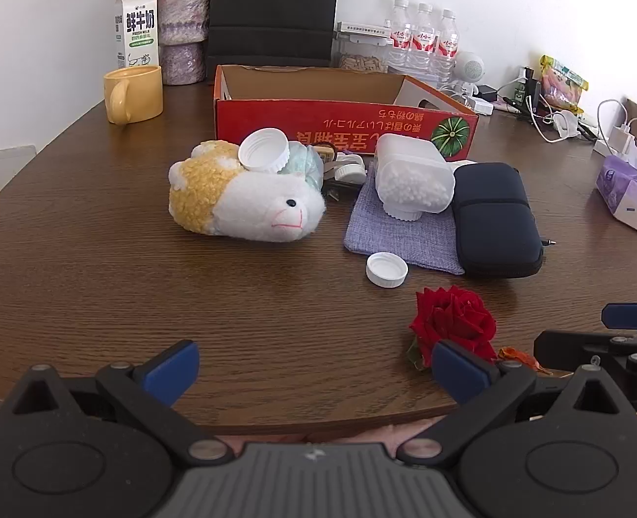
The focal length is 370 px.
Tell me the distance from the viewpoint to point (235, 412).
(a) 5.1 centimeters (b) 9.4 centimeters (c) 17.2 centimeters
c

Which is at a greater distance from the camera, point (541, 6) or point (578, 395)?
(a) point (578, 395) (b) point (541, 6)
b

What is the distance between the camera and point (355, 316)?
(a) 13.8 centimeters (b) 8.2 centimeters (c) 23.2 centimeters
c

From where this photo was taken, how far away is point (531, 63)?
(a) 79.4 centimeters (b) 44.6 centimeters (c) 141.2 centimeters
a

Based on this photo, what's the distance between point (282, 204) and point (578, 395)?
(a) 4.0 centimeters (b) 21.3 centimeters (c) 7.0 centimeters (d) 12.2 centimeters
b

Point (97, 64) is how far from the camera?
(a) 34.4 centimeters (b) 68.0 centimeters
b

Estimate the distance that separates point (541, 6) and point (355, 316).
(a) 174.5 centimeters (b) 293.8 centimeters (c) 103.6 centimeters (d) 61.5 centimeters
c

